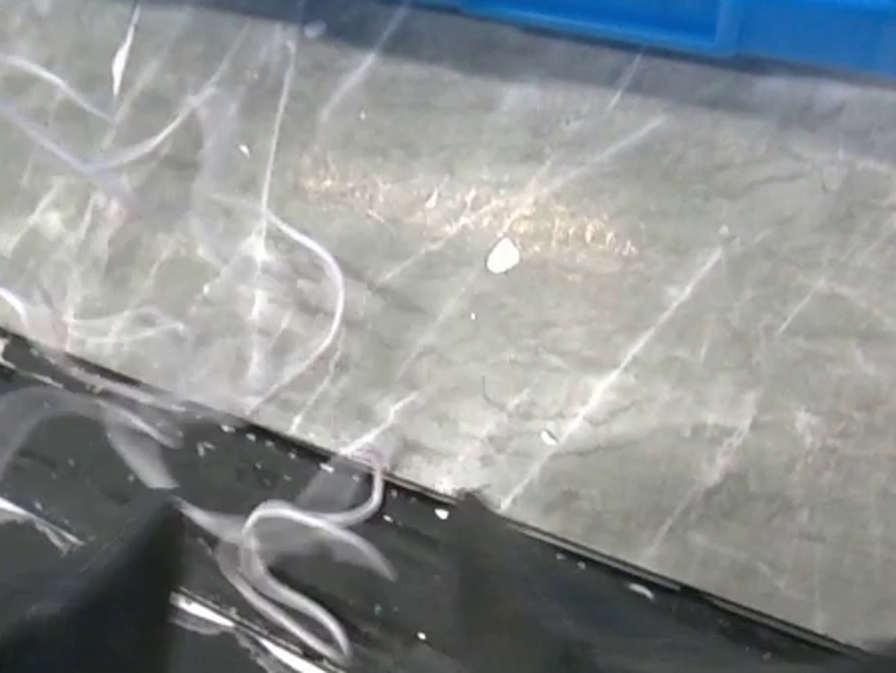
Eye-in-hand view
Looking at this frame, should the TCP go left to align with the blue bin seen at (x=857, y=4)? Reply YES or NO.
NO.
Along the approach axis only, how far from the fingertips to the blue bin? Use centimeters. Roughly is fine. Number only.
7
